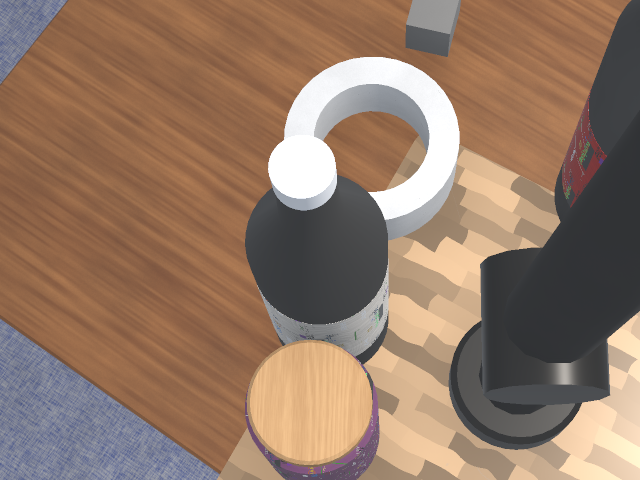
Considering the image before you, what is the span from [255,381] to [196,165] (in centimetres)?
22.9

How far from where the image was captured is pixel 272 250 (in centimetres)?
64.4

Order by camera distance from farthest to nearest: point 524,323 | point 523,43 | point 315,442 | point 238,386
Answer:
point 523,43 → point 238,386 → point 315,442 → point 524,323

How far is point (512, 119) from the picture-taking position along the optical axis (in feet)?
2.914

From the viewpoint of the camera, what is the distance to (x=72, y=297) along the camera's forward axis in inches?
34.20

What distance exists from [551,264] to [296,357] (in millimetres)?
217

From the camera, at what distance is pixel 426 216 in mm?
854

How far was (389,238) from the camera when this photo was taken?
863 millimetres

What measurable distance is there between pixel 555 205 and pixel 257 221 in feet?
0.927

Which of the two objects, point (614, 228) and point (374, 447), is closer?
point (614, 228)

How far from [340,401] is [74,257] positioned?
26.1cm

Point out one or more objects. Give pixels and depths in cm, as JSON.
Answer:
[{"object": "jar", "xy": [314, 412], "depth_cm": 70.3}]

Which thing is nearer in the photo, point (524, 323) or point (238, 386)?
point (524, 323)

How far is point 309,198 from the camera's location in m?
0.562

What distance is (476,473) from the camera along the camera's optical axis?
0.820 metres

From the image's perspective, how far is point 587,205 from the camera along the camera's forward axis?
0.468 metres

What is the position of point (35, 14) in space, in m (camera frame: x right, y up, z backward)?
(-0.365, 0.289, -1.635)

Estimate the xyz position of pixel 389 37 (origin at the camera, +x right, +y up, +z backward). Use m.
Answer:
(0.050, 0.145, -0.911)
